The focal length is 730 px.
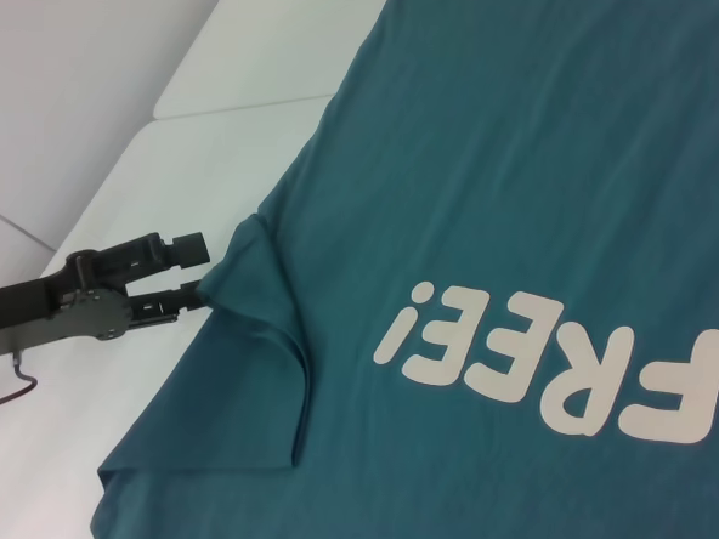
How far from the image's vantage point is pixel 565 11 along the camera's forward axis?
448 millimetres

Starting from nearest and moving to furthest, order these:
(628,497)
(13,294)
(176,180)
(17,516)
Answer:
1. (628,497)
2. (13,294)
3. (17,516)
4. (176,180)

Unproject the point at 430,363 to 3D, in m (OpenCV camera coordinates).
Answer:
(0.035, 0.047, 0.365)

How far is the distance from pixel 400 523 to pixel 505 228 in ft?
0.51

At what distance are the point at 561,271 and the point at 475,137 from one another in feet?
0.41

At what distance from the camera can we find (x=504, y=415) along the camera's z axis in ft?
1.06

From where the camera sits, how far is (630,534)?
10.37 inches

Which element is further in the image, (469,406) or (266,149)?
(266,149)

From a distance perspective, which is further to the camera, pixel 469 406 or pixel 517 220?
pixel 517 220

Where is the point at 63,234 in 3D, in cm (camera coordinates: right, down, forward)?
(-32.1, -3.8, 80.7)

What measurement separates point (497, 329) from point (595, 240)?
61 millimetres

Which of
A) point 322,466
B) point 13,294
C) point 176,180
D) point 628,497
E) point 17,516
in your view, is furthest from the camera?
point 176,180

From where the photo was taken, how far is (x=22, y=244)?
78.0cm

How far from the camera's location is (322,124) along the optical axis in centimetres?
55.4

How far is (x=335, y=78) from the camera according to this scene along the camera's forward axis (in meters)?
0.59

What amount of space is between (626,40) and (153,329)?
14.84 inches

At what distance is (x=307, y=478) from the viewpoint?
376 millimetres

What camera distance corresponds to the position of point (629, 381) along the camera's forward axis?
0.967 feet

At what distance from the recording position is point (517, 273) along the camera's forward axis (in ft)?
1.18

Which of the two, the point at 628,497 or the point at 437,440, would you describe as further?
the point at 437,440

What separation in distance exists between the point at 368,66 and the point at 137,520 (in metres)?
0.35

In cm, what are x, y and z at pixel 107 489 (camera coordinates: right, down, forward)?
(-16.0, 14.0, 47.2)

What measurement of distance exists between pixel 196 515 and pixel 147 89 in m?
0.57
